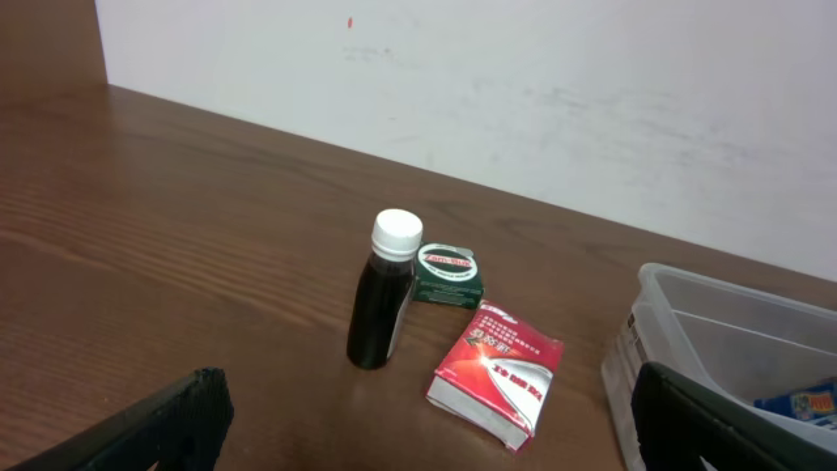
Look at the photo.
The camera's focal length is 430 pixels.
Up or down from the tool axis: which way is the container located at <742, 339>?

Move down.

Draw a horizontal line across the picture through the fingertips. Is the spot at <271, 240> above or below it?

The spot at <271, 240> appears above the fingertips in the picture.

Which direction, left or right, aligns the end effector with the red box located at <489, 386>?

I'm going with right.

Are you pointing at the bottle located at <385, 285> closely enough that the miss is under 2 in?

no

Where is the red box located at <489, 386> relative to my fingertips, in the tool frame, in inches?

You'd move 1.7 in right, 5.2 in down and 5.1 in forward.

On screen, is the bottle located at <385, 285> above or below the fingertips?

The bottle located at <385, 285> appears above the fingertips in the picture.

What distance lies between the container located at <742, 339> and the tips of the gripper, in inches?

My estimate: 13.0 in.

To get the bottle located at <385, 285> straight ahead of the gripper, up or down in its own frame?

To aim directly at the bottle located at <385, 285>, the end effector must shift, in its own frame, down.

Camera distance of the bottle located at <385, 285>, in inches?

Estimated at 10.4 in.

